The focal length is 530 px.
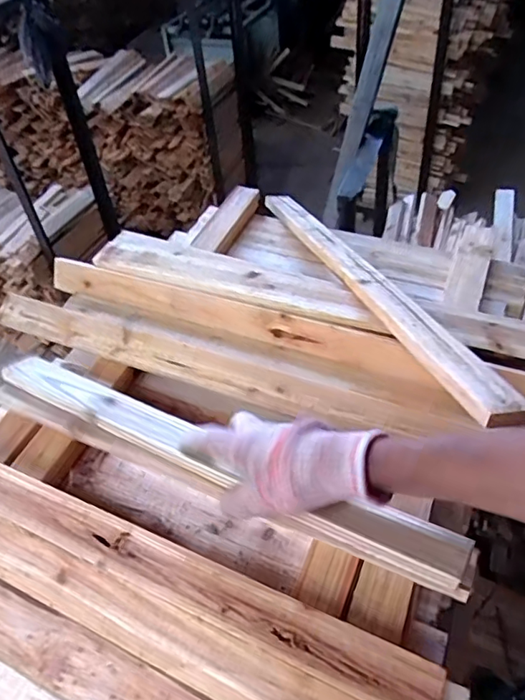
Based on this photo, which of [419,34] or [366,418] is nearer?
[366,418]

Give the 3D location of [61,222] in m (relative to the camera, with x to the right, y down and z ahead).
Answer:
(-0.791, -0.503, 2.088)

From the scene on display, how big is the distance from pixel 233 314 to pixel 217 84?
82.90 inches

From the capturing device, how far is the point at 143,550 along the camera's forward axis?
16.97 inches

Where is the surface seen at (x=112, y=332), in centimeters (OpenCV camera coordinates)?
(-17.4, -2.0, 61.1)

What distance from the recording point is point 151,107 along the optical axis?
2.360m

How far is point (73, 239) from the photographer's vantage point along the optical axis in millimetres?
2177

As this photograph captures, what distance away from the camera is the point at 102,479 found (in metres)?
0.549

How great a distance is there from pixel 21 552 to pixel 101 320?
298 mm

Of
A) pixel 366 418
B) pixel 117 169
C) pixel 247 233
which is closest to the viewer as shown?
pixel 366 418

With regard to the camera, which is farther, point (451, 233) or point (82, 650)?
point (451, 233)

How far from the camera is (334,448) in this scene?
0.396 meters

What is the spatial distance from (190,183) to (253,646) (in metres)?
2.498

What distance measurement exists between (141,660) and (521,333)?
1.489ft

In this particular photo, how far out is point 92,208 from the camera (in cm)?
219.1

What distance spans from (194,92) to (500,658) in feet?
7.501

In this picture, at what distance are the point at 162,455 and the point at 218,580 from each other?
125mm

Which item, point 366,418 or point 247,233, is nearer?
point 366,418

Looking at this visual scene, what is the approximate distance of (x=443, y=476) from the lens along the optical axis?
14.37 inches

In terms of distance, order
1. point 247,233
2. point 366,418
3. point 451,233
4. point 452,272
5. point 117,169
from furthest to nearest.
point 117,169 → point 451,233 → point 247,233 → point 452,272 → point 366,418

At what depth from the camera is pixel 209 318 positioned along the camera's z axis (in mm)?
623

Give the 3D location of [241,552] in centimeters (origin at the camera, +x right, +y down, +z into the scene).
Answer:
(-2.0, 18.5, 48.8)

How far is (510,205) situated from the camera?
1.308m
